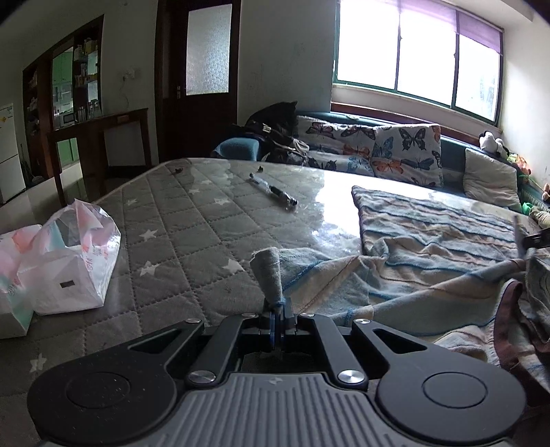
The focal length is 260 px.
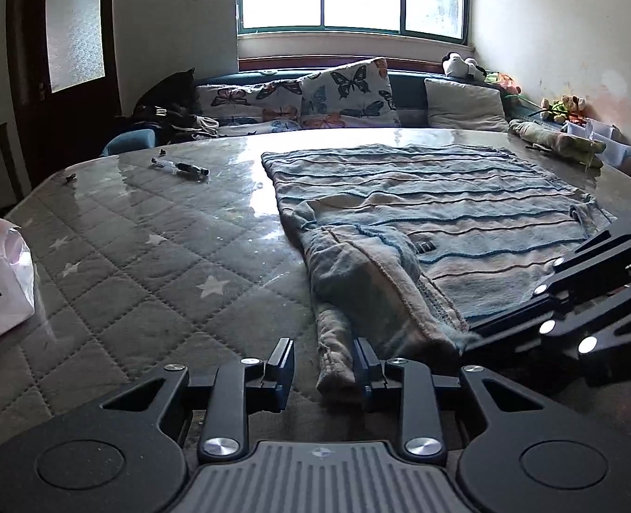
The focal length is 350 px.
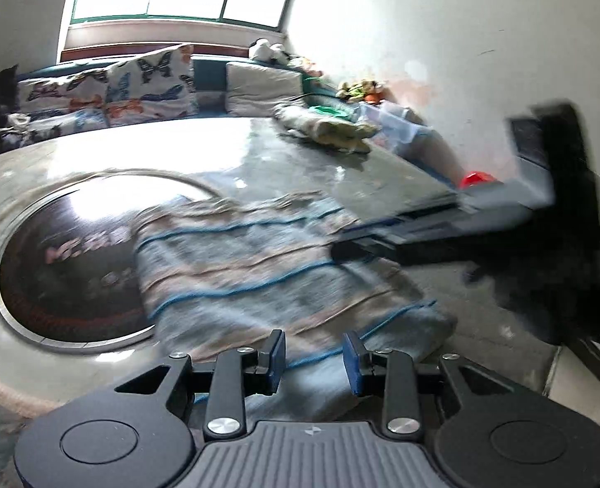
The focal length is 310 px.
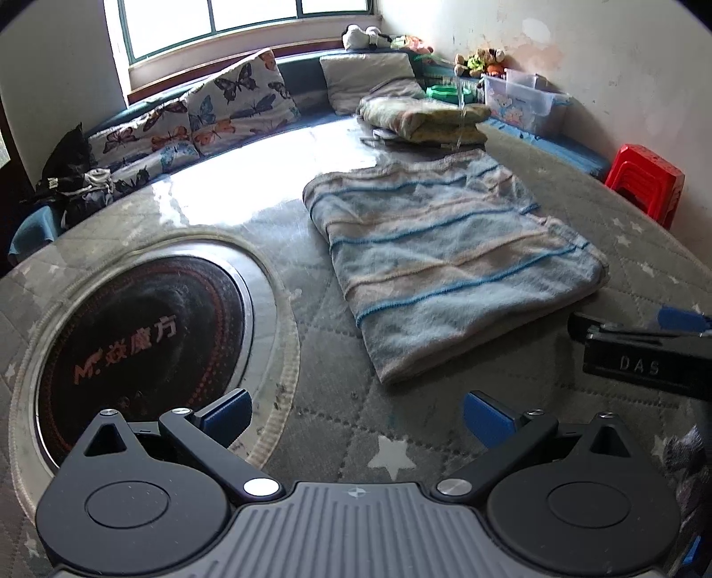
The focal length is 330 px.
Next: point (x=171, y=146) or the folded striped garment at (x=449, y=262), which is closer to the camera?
The folded striped garment at (x=449, y=262).
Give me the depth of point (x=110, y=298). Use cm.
26.1 cm.
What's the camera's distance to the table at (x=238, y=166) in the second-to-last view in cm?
41.1 cm.
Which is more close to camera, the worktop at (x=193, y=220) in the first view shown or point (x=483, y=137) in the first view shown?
The worktop at (x=193, y=220) in the first view shown.
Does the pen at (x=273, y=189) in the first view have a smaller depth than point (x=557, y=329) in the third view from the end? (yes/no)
No.
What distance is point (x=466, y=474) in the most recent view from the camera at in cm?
6.5 cm.
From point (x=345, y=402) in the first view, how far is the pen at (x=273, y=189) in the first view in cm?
36.6 cm.
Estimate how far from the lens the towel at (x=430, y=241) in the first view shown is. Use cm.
30.0 cm.
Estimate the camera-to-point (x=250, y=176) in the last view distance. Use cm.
38.9 cm.
